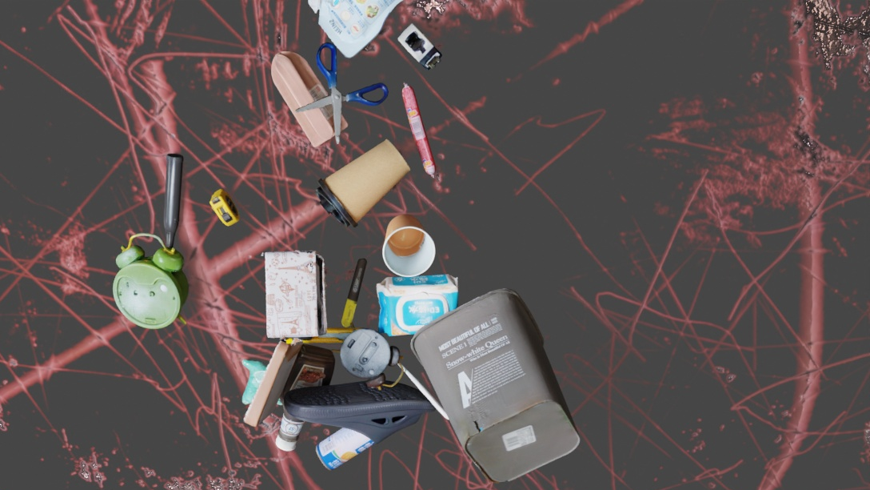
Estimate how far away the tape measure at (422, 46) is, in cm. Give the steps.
Opposite edges: (403, 30), (436, 65)
True size across the view ≈ 7.0 cm
Size in the image = √((436 - 403)² + (65 - 30)²) = 48 px
Focal length ≈ 730 px
Depth = focal length · true size / size in the image = 730 · 7.0 / 48 = 106.5 cm
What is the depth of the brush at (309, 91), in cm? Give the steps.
Opposite edges: (279, 52), (333, 138)
True size across the view ≈ 15.3 cm
Size in the image = √((333 - 279)² + (138 - 52)²) = 102 px
Depth = focal length · true size / size in the image = 730 · 15.3 / 102 = 109.5 cm
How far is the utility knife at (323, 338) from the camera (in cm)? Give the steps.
Opposite edges: (281, 339), (349, 334)
True size across the view ≈ 11.6 cm
Size in the image = √((349 - 281)² + (339 - 334)²) = 68 px
Depth = focal length · true size / size in the image = 730 · 11.6 / 68 = 124.5 cm
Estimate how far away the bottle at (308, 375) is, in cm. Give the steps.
Opposite edges: (322, 347), (281, 449)
True size across the view ≈ 19.2 cm
Size in the image = √((322 - 281)² + (449 - 347)²) = 110 px
Depth = focal length · true size / size in the image = 730 · 19.2 / 110 = 127.4 cm
